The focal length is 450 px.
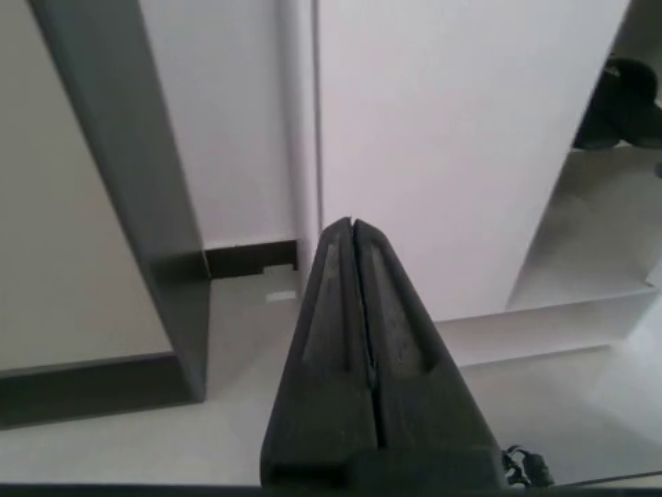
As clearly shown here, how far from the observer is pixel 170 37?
544 mm

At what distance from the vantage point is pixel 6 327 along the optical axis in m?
0.461

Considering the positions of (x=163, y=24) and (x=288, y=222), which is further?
(x=288, y=222)

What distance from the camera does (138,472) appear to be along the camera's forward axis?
55.7 centimetres

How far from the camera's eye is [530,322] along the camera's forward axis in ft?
2.286

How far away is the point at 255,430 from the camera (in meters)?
0.602

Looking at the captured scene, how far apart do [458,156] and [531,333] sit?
0.401m

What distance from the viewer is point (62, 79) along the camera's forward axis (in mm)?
311

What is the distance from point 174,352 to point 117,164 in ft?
0.832

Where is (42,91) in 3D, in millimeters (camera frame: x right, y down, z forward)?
(-207, -112, 314)

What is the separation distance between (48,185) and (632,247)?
2.359ft

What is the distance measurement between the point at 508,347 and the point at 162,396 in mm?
507

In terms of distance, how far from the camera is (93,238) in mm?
406

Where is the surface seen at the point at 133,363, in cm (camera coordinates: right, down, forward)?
(-24.5, 14.3, 54.4)

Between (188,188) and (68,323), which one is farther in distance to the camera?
(188,188)

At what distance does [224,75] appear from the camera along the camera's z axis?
58.5 cm

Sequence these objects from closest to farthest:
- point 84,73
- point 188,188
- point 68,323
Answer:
point 84,73
point 68,323
point 188,188

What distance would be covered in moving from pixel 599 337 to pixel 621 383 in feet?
0.232

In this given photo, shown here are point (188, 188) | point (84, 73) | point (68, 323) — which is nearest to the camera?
point (84, 73)

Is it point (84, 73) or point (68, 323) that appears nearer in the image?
point (84, 73)

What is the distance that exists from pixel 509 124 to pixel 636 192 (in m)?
0.353

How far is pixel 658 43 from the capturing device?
1.910ft

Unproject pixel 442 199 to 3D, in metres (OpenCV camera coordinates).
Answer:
(0.109, -0.048, 0.446)
